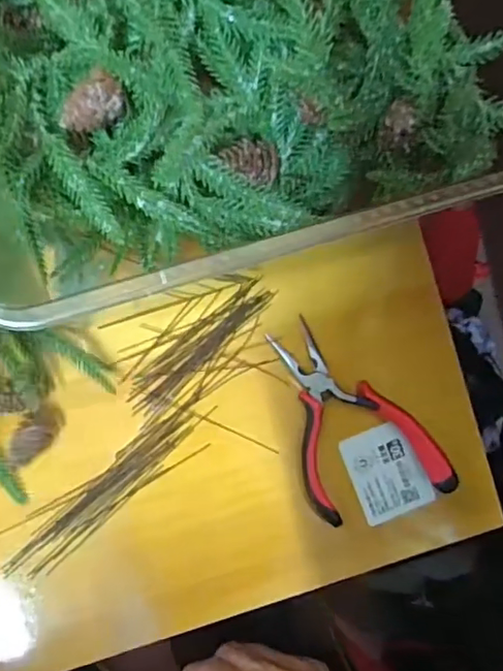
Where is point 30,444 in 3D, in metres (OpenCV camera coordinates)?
(-0.129, 0.065, 0.333)

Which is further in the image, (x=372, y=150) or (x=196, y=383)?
(x=196, y=383)

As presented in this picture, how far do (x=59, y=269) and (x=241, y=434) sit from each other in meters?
0.148

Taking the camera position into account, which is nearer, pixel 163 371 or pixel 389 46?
pixel 389 46

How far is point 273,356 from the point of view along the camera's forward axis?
1.256 feet

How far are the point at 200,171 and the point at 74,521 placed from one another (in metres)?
0.217

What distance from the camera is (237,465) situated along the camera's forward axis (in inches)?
14.57

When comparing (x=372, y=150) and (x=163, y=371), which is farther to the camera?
(x=163, y=371)

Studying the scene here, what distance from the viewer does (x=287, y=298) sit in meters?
0.392

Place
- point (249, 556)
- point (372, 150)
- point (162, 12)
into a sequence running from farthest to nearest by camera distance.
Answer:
point (249, 556), point (372, 150), point (162, 12)

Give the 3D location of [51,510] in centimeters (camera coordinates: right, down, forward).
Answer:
(-12.4, 10.9, 34.7)

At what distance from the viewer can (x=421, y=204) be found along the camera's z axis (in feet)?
0.825

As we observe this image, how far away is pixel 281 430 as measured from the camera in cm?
37.8

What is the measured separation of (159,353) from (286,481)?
11.6 cm

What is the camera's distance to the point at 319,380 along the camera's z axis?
37.5cm

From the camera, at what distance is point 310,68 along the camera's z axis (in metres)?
0.286

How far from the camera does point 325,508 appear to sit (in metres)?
0.362

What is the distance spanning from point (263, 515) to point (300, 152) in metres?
0.217

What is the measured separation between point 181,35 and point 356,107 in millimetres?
97

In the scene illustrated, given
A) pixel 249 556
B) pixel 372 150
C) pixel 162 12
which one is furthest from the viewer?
pixel 249 556

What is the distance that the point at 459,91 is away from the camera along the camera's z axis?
33.9cm

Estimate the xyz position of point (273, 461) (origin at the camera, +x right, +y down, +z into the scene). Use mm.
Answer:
(14, 84, 373)

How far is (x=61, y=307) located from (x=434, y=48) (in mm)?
211
